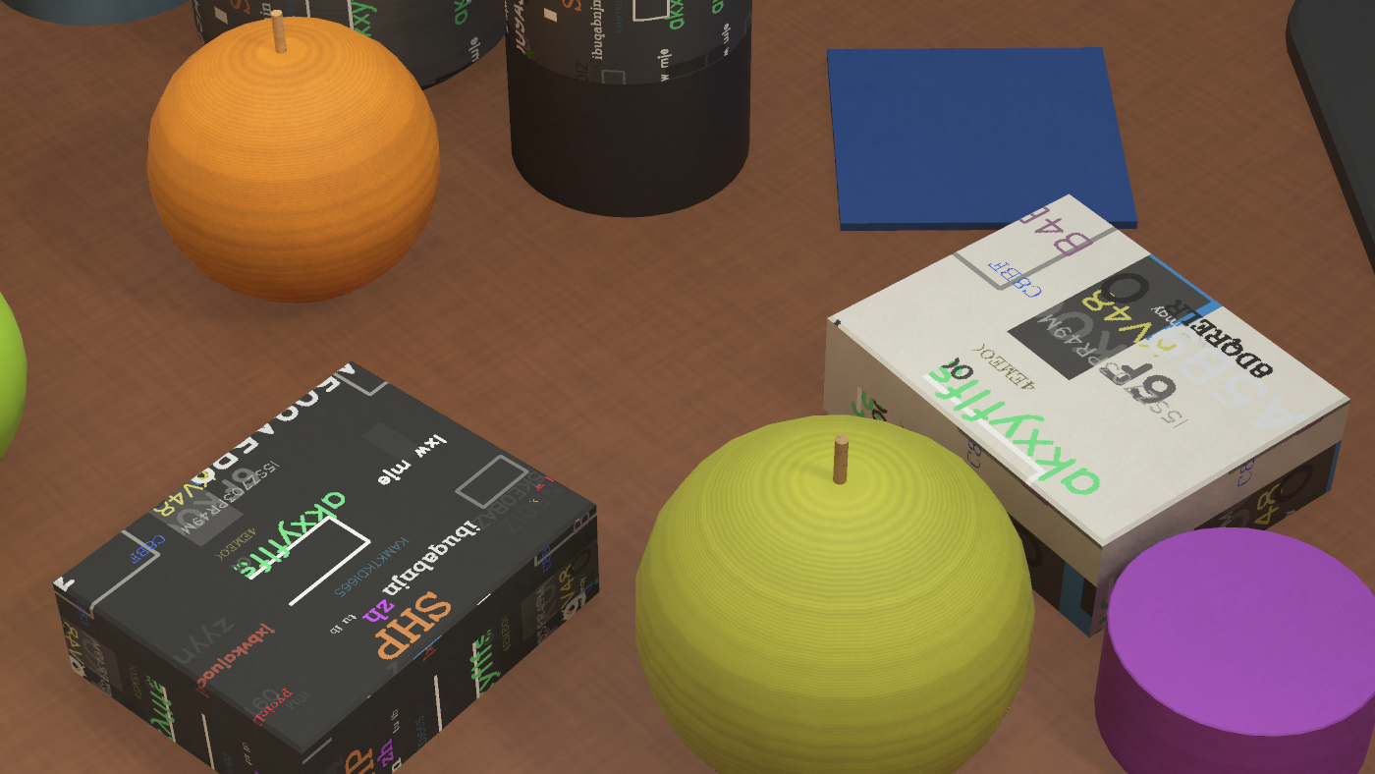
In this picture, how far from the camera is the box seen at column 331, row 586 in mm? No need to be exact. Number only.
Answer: 539
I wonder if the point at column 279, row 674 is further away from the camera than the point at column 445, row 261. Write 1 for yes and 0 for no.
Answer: 0
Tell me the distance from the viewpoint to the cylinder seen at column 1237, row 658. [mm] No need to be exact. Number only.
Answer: 527
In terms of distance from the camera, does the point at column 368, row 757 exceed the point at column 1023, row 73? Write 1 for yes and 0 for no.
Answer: 0
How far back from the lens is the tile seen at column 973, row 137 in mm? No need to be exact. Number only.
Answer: 687
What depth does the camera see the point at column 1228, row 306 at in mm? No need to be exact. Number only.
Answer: 642
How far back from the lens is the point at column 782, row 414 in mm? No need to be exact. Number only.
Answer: 616
